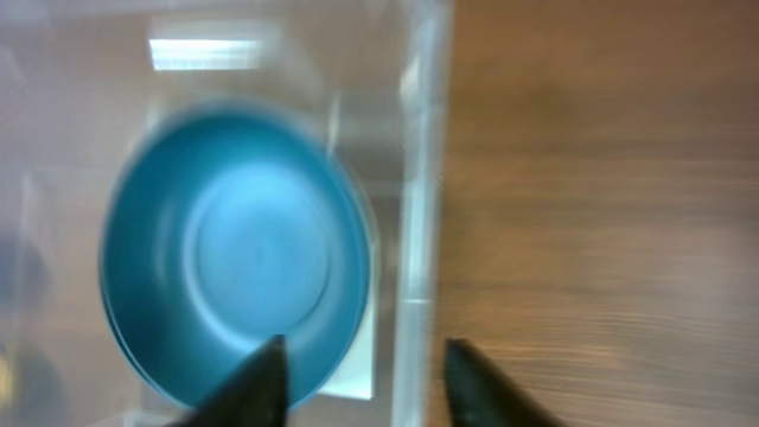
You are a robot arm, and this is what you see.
### Camera distance of the blue bowl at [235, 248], in centimetres? Answer in a sentence.
From the viewpoint of this photo, the blue bowl is 31.1 cm away.

### Would the gripper have to move left or right to meet the blue bowl? Answer in a sentence.
In the photo, the blue bowl is found to the left of the gripper.

